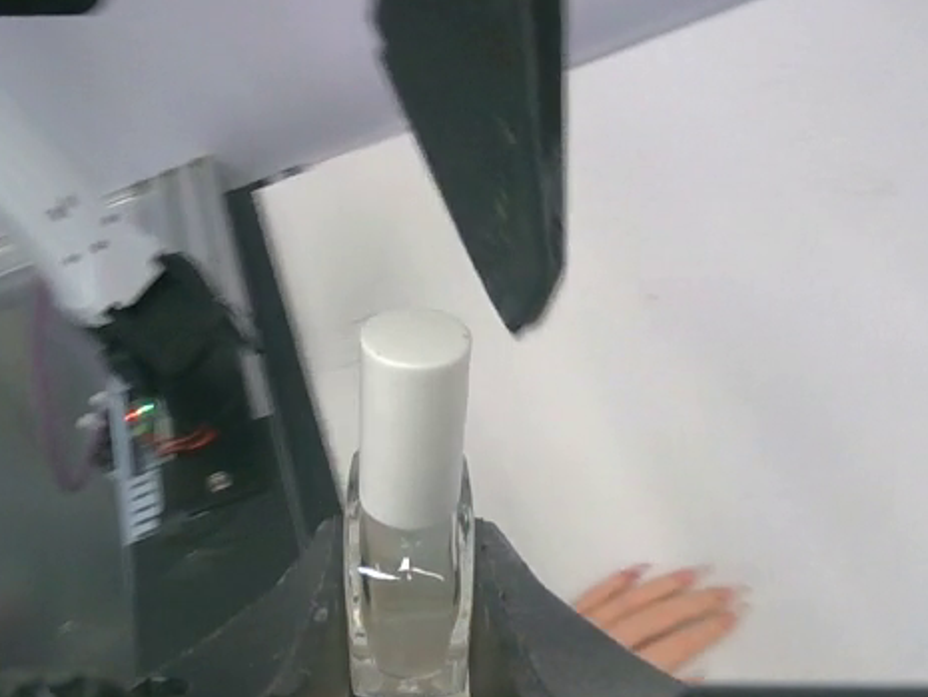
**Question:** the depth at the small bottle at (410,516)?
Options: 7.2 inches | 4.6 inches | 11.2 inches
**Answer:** 4.6 inches

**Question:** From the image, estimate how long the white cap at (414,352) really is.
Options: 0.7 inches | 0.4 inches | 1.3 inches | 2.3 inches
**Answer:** 1.3 inches

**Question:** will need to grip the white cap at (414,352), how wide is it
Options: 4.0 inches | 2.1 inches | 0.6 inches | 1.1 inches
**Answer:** 0.6 inches

